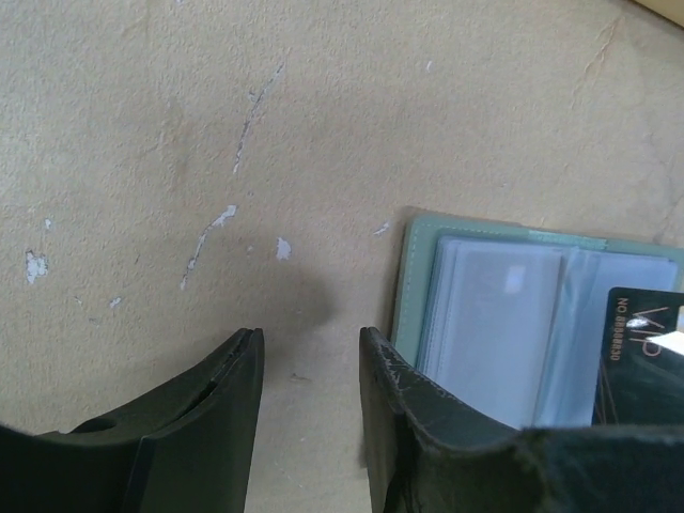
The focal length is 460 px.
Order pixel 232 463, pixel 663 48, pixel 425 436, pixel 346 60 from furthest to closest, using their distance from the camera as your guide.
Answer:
pixel 663 48 > pixel 346 60 > pixel 232 463 > pixel 425 436

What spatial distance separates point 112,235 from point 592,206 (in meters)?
0.192

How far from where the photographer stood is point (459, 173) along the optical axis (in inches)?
6.81

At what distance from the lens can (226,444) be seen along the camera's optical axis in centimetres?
9.2

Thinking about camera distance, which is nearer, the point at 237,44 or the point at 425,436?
the point at 425,436

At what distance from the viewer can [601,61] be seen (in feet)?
0.623

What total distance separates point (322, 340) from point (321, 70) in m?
0.091

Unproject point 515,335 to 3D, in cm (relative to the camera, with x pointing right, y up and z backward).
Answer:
(7.0, -3.2, -18.5)

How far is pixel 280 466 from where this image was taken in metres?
0.166

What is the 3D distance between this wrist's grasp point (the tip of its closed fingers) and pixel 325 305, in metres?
0.017

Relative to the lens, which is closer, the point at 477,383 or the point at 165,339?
the point at 165,339

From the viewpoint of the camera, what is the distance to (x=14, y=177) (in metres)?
0.119

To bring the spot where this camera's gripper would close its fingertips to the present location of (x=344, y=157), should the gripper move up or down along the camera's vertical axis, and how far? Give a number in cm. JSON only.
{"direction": "up", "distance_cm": 5.9}

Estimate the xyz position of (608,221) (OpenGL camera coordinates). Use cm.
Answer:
(12.1, 1.6, -20.9)

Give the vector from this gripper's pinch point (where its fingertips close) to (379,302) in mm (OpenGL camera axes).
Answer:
(24, 9, -22)

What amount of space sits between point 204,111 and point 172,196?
27 mm

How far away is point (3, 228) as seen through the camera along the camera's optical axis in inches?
4.73

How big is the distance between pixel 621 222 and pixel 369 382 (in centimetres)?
16.6

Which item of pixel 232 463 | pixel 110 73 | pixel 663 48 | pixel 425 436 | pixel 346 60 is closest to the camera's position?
pixel 425 436

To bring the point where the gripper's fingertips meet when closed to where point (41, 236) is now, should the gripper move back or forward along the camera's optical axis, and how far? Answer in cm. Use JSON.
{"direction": "back", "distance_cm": 2.4}

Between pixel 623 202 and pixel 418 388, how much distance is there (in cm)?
17.1

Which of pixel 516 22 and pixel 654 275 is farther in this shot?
pixel 654 275

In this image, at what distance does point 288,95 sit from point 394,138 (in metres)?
0.040

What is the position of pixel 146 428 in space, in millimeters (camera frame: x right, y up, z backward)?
(-29, -26, -68)

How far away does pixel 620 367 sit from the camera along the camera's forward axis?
175 millimetres

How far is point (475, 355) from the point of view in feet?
0.584

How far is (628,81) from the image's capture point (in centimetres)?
19.8
